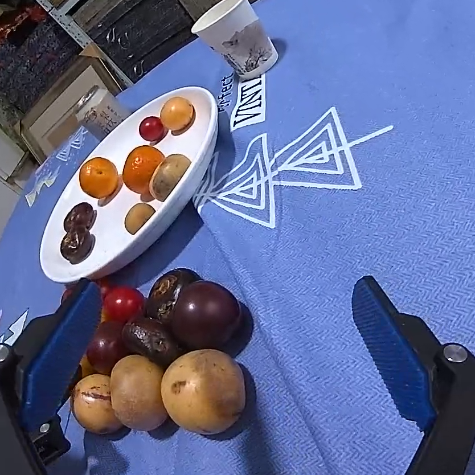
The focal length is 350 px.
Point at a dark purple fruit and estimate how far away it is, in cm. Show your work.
Pixel: (205, 318)
Opposite edges: (175, 302), (235, 332)
Apparent size = √((235 - 175)² + (332 - 302)²) = 67 px
True size ≈ 3.6 cm
Depth = focal length × true size / apparent size = 350 × 3.6 / 67 = 18.8 cm
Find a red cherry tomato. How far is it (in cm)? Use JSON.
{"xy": [123, 302], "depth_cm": 23.5}
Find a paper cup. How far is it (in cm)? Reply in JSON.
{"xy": [230, 27], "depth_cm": 33.6}
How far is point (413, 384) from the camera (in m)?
0.064
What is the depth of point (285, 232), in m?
0.215
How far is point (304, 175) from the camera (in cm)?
23.3
